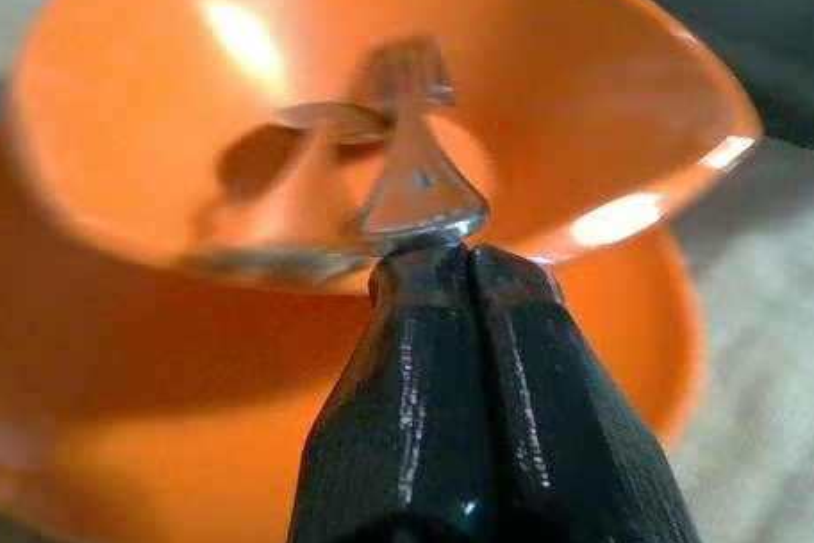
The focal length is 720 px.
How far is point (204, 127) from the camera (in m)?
0.24
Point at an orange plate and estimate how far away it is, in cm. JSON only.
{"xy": [207, 59], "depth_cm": 25.4}
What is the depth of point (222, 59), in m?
0.26
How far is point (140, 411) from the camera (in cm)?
16.9
